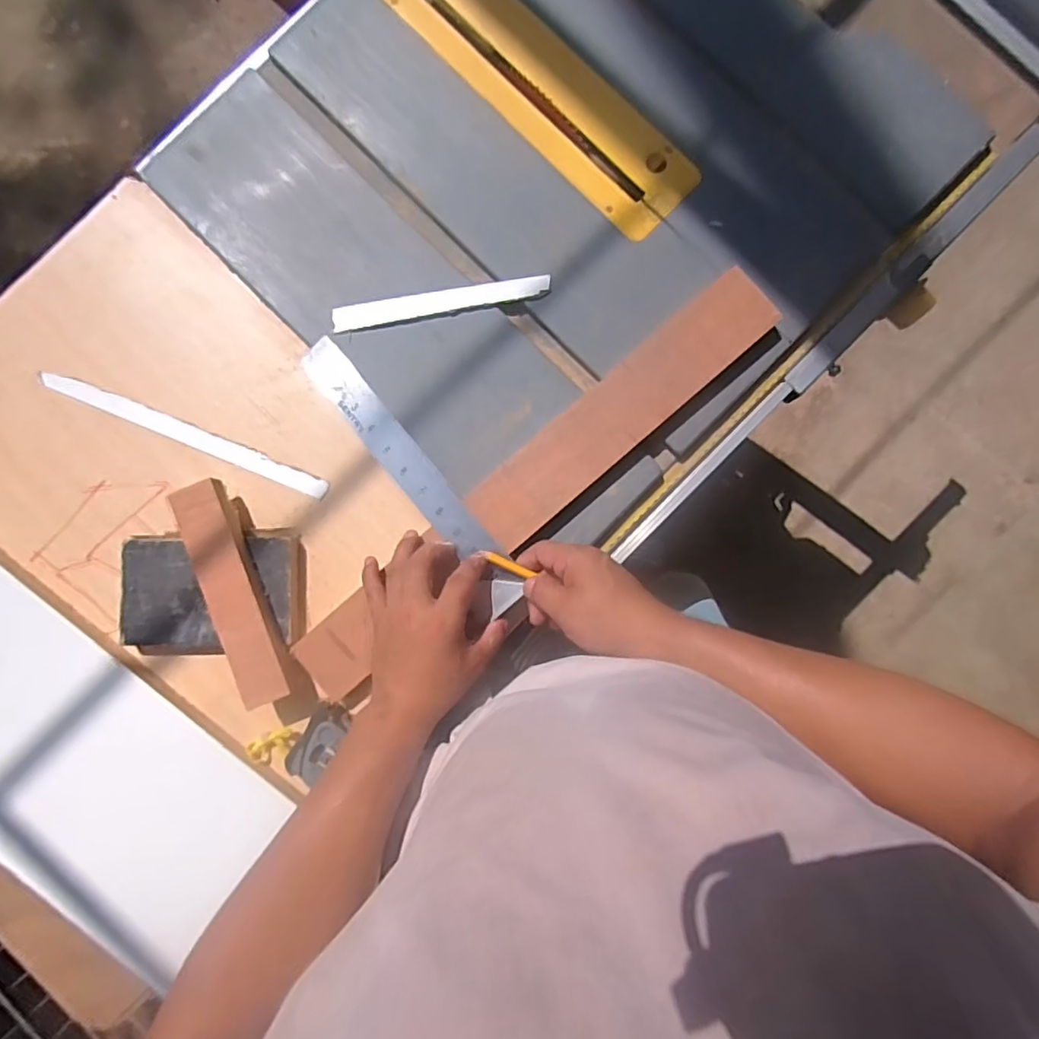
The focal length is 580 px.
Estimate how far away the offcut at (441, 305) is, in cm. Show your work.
Opposite edges: (332, 322), (551, 286)
True size ~ 21.3 cm
Size in the image = sqrt((551 - 332)**2 + (322 - 286)**2) = 222 px
Distance = focal length * true size / size in the image = 580 * 21.3 / 222 = 55.6 cm
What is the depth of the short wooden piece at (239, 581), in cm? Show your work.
Opposite edges: (191, 484), (274, 702)
True size ~ 20.5 cm
Size in the image = sqrt((274 - 191)**2 + (702 - 484)**2) = 233 px
Distance = focal length * true size / size in the image = 580 * 20.5 / 233 = 51.0 cm
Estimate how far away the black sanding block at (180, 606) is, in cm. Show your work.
Opposite edges: (121, 592), (301, 592)
True size ~ 16.6 cm
Size in the image = 301 - 121 = 180 px
Distance = focal length * true size / size in the image = 580 * 16.6 / 180 = 53.5 cm
